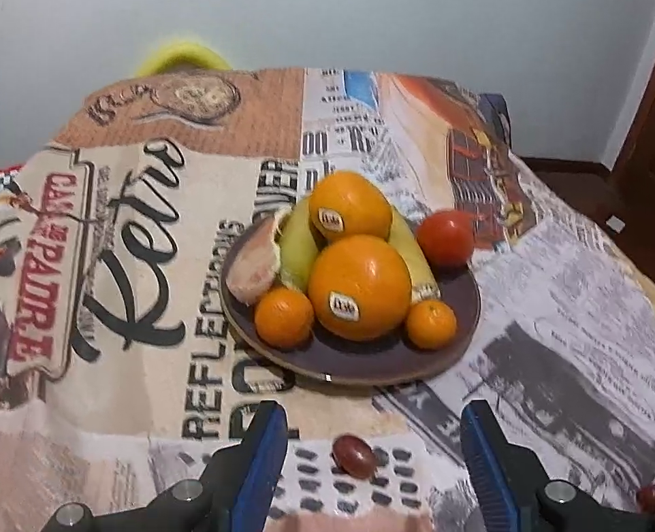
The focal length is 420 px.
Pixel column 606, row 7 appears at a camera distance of 129.6 centimeters.
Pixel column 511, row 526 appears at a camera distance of 6.3 centimeters.
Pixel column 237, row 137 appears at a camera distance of 49.3 centimeters.
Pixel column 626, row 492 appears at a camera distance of 19.6 centimeters.
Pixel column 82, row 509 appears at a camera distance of 6.5 centimeters.
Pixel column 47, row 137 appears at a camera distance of 114.8 centimeters.
